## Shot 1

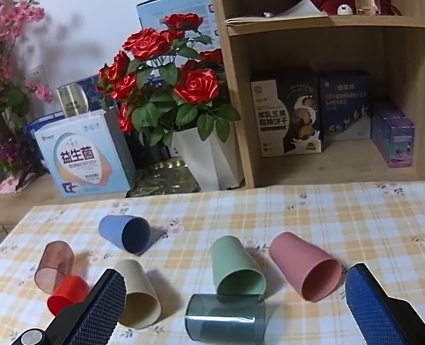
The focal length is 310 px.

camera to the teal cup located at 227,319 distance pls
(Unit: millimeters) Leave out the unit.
342
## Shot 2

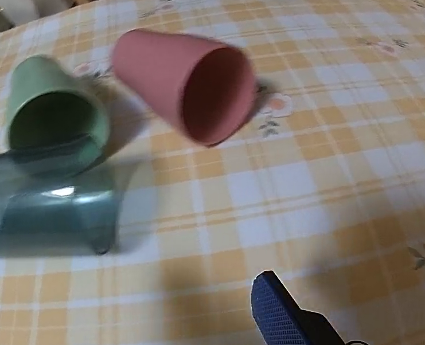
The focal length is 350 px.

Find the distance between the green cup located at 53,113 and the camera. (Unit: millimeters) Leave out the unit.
253
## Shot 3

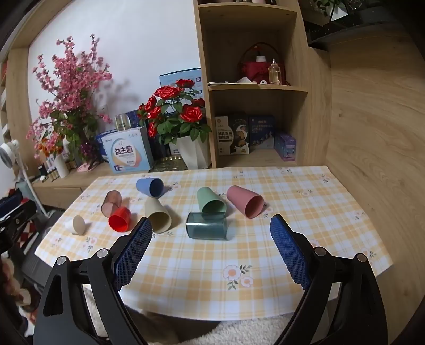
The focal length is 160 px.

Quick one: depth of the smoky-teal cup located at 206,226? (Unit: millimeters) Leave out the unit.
371
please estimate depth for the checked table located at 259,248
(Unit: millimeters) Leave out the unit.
357
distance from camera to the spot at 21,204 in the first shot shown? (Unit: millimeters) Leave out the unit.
993
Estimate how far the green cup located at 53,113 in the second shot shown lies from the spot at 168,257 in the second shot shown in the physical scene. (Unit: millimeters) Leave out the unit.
146
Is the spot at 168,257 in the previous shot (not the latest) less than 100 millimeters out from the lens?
No
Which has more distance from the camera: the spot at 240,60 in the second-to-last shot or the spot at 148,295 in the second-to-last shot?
spot at 240,60 in the second-to-last shot
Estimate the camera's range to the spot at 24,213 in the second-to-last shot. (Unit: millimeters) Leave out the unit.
163
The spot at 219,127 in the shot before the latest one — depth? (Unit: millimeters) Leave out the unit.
263
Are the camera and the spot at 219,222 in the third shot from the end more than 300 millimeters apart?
Yes
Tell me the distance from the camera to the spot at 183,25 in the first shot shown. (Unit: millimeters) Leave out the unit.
587
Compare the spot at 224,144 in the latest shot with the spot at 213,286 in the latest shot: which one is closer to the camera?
spot at 213,286 in the latest shot
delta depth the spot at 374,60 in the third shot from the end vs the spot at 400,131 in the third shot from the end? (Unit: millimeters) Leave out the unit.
146
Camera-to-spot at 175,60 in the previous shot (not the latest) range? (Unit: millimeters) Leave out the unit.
217
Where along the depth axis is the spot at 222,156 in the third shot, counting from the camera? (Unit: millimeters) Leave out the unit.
911
